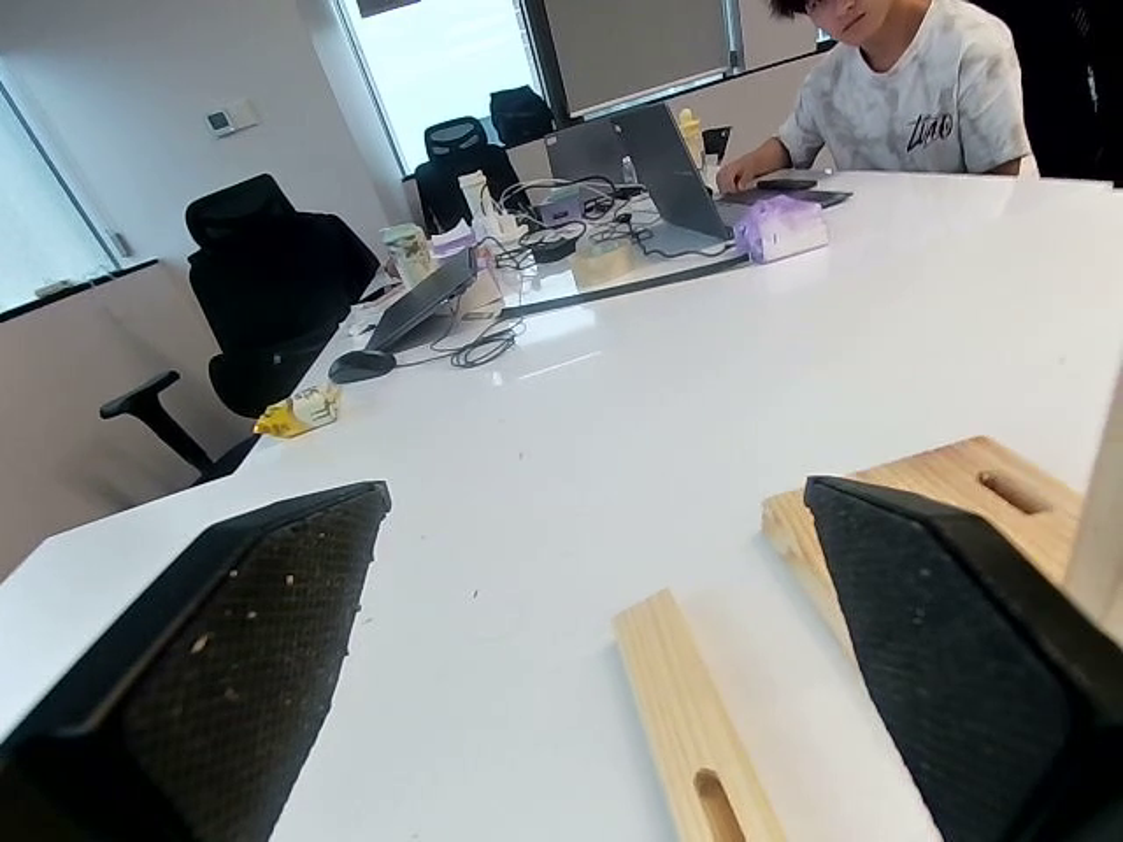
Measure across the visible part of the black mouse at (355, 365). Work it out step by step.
Actual span ~ 9.9 cm
Edge pixels: (329, 370), (395, 360)
Apparent span = sqrt((395 - 329)**2 + (370 - 360)**2) = 67 px
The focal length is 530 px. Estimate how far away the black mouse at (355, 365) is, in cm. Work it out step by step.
Depth = focal length * actual span / apparent span = 530 * 9.9 / 67 = 78.3 cm
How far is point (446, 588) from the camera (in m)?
0.36
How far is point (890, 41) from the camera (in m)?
0.93
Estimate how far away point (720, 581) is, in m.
0.30
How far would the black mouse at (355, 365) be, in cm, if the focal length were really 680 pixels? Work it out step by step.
Depth = focal length * actual span / apparent span = 680 * 9.9 / 67 = 100.5 cm
